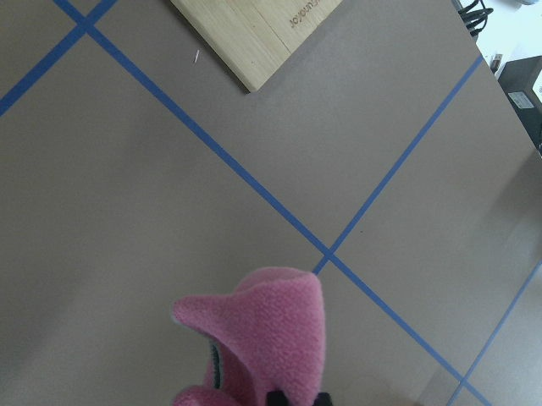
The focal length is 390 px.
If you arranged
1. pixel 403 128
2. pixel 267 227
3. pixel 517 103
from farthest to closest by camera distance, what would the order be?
pixel 517 103, pixel 403 128, pixel 267 227

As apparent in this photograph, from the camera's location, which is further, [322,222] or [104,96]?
[322,222]

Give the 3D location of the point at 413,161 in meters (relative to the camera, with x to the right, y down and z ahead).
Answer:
(0.211, -0.064, 0.585)

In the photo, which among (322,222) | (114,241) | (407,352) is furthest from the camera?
(407,352)

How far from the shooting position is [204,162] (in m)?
0.45

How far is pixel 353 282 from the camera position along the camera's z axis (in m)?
0.57

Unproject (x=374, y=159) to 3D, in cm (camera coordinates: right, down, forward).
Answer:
(14.5, -6.5, 55.4)

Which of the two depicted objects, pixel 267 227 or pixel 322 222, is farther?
pixel 322 222

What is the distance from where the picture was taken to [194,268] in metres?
0.47

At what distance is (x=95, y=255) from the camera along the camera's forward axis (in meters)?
0.42

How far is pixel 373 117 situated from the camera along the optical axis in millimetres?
543

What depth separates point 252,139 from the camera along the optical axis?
0.47 m

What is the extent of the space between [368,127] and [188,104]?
0.25 m

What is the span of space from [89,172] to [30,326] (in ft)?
0.55

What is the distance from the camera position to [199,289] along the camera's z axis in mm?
471

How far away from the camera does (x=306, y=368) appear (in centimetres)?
15.1

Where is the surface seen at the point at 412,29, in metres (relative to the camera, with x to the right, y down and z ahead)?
(0.196, -0.247, 0.550)

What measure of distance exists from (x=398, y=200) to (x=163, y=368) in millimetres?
392

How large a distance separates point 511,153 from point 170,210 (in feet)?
1.92

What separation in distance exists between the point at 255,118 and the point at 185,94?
0.09 m

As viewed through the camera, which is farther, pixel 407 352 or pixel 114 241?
pixel 407 352

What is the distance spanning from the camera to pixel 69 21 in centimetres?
37.8

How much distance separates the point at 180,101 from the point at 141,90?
42 millimetres
